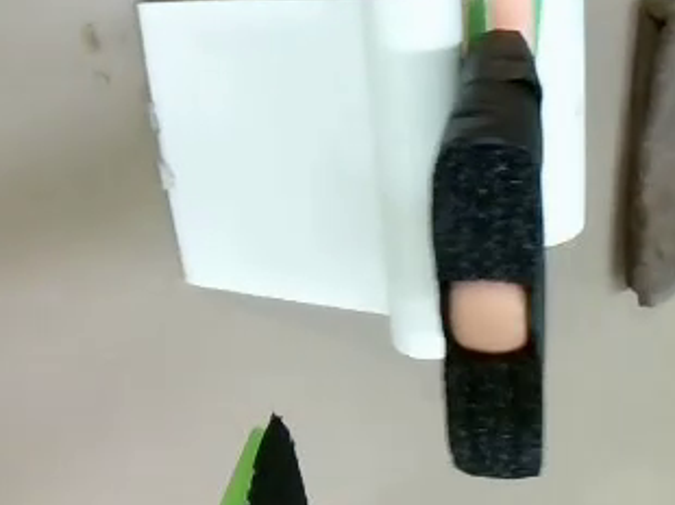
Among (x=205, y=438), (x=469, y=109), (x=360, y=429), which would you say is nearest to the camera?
(x=469, y=109)

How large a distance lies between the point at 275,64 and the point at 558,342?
23.4cm

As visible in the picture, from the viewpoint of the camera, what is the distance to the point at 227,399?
31.9 centimetres

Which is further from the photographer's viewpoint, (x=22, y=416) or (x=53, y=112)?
(x=22, y=416)

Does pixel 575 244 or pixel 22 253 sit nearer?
pixel 22 253

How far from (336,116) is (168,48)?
0.212 feet

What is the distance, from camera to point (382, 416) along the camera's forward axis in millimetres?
358

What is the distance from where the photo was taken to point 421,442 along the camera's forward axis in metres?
0.375

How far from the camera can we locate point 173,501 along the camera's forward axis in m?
0.326

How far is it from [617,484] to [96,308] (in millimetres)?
349

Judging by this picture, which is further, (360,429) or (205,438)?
(360,429)

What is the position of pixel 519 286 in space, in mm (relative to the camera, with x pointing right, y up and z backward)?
(35, -7, -151)

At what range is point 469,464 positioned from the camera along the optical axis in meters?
0.172

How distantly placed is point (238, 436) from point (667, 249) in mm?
235

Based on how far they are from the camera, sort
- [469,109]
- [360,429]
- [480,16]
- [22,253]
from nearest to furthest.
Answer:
[469,109] → [480,16] → [22,253] → [360,429]

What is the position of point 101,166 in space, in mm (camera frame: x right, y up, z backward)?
(-82, 28, -263)

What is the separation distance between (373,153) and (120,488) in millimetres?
185

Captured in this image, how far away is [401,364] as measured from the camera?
13.88 inches

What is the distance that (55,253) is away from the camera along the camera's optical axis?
267 millimetres

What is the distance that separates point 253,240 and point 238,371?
7.6 centimetres

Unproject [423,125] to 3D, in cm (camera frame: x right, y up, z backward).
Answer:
(2.2, 3.3, -20.1)

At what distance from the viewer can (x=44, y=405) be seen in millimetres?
285

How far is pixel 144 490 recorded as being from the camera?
1.042 ft
